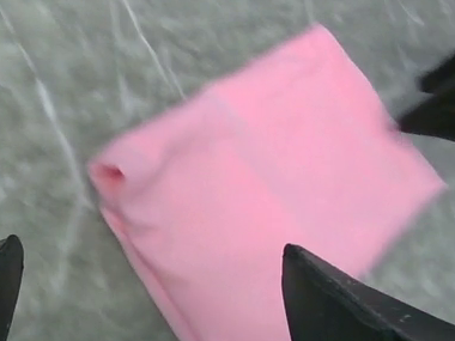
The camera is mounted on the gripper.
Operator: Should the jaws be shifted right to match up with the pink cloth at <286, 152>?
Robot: Yep.
